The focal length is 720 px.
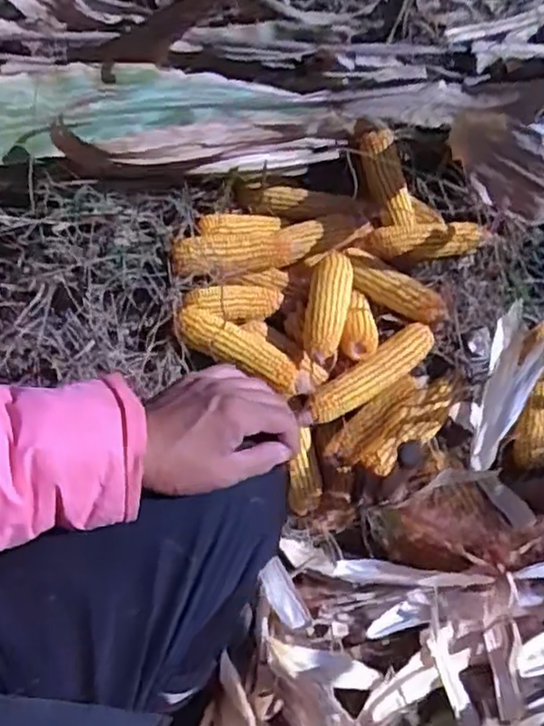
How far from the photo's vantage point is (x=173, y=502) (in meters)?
0.455

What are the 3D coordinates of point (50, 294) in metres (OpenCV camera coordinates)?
(-0.272, -0.083, 0.879)

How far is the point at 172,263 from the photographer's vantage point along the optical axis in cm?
97.5

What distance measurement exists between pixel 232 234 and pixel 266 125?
149 mm

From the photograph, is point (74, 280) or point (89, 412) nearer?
point (89, 412)

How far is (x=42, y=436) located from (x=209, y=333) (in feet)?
1.793

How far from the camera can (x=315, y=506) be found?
35.57 inches

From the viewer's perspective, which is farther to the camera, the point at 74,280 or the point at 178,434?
the point at 74,280

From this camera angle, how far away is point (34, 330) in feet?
2.982

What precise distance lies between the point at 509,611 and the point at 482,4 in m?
1.099

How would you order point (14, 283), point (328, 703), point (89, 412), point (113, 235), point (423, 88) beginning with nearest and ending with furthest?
point (89, 412)
point (328, 703)
point (14, 283)
point (113, 235)
point (423, 88)

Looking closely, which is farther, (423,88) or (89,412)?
(423,88)

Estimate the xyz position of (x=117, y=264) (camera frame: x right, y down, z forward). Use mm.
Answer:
(-200, -127, 931)

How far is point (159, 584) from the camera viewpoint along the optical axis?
1.474 feet

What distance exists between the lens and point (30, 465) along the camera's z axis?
1.278 ft

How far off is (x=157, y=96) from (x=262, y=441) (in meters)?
0.662

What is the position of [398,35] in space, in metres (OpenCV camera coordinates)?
(0.219, -0.569, 1.289)

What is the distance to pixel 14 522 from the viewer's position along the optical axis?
0.398 m

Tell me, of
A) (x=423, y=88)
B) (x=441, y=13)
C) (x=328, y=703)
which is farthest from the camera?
(x=441, y=13)

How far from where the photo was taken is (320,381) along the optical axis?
3.144 feet

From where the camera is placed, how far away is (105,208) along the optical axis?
92.1 centimetres

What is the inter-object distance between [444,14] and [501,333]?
0.667 m

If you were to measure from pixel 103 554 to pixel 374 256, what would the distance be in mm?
715
